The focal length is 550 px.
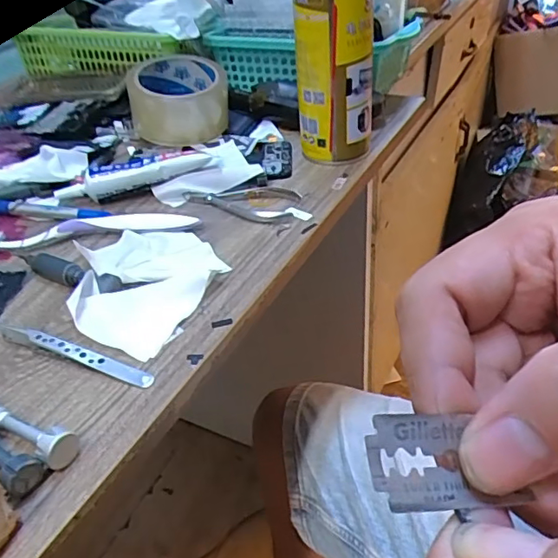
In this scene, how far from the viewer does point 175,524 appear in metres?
1.03

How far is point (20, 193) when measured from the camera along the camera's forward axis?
0.50m

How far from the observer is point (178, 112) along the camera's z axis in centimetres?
57.5

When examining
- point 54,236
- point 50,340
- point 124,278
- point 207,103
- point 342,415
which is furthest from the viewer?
point 207,103

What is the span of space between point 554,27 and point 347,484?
4.729 ft

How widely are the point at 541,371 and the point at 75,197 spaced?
0.44 m

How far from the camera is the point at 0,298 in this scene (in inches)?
15.11

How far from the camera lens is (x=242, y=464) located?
113.5 cm

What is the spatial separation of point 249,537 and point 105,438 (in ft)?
2.73

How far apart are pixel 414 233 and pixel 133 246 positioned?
117.4cm

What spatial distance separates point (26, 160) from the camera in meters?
0.53

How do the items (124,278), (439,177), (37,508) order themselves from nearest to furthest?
(37,508) → (124,278) → (439,177)

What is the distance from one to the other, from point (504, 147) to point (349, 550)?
1118 mm

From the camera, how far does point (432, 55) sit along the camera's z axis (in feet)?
3.06

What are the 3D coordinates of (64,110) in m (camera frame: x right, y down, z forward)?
(-0.235, -0.184, 0.607)

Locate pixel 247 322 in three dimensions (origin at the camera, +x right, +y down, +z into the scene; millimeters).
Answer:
(-20, 28, 356)

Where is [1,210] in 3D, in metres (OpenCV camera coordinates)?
(-0.240, -0.059, 0.479)

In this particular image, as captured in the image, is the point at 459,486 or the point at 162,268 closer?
the point at 459,486

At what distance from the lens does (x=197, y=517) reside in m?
1.06

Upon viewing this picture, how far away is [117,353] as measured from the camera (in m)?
0.33

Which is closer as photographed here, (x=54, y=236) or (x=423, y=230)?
(x=54, y=236)

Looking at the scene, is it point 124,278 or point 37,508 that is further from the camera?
point 124,278

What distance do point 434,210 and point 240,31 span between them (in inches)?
37.41
